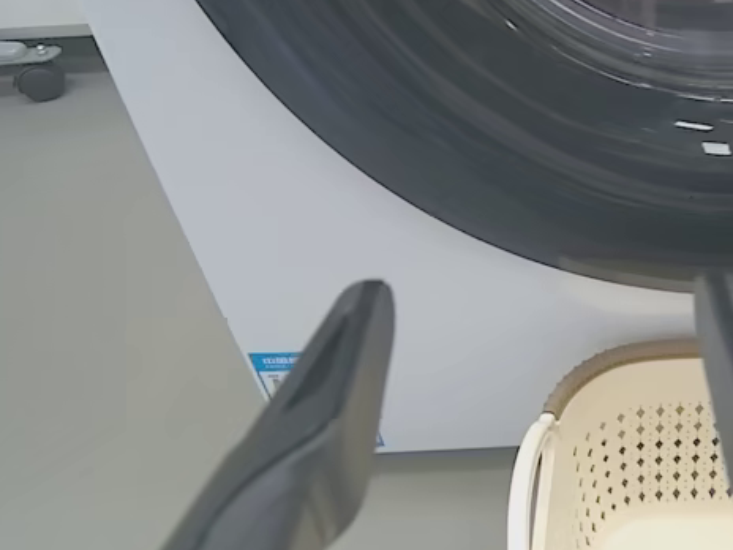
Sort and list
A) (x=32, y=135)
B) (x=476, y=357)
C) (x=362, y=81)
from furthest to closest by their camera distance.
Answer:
(x=32, y=135) > (x=476, y=357) > (x=362, y=81)

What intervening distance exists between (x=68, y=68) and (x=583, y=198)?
892 millimetres

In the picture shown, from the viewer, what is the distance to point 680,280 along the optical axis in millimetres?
353

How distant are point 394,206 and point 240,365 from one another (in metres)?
0.296

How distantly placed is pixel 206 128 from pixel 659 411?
0.933 feet

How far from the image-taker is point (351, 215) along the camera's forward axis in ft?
1.302

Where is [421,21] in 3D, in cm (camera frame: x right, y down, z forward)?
(2.0, -9.8, 29.8)

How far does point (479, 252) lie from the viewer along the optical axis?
15.81 inches

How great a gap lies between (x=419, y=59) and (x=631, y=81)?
0.099 m

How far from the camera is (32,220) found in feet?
2.753

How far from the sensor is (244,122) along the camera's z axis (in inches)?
14.39

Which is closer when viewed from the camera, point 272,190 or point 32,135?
point 272,190

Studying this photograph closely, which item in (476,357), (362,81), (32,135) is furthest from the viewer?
(32,135)

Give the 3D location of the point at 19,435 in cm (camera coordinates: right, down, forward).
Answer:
(-24.3, 11.1, 64.1)

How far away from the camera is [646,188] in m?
0.320

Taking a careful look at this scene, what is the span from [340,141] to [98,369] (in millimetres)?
412

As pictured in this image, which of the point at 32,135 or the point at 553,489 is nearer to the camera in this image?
the point at 553,489

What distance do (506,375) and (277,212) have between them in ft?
0.549

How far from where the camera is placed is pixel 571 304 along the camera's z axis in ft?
1.366

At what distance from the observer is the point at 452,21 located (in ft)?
0.992

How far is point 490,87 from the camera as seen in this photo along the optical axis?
309 millimetres

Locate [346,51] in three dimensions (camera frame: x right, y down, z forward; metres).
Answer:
(-0.008, -0.085, 0.299)
